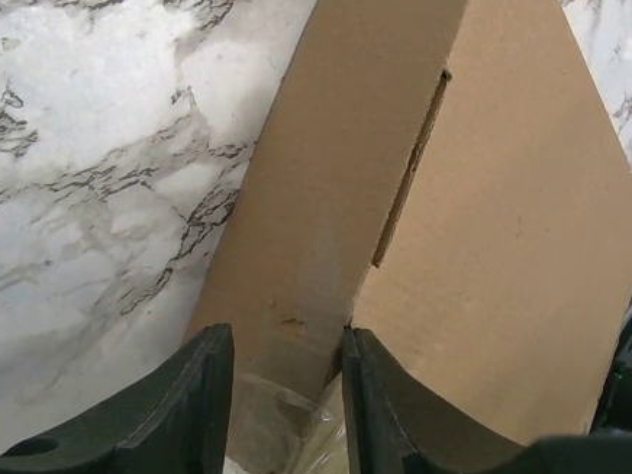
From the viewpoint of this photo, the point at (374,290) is 15.2 centimeters away.
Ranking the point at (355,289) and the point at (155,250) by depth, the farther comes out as the point at (155,250).
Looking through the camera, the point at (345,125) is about 17.0 centimeters away.
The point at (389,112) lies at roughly 16.1 centimeters from the camera.
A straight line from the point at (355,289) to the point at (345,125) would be 5.1 centimeters long.
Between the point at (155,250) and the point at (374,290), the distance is 7.0 centimeters.
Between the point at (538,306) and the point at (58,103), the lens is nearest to the point at (58,103).
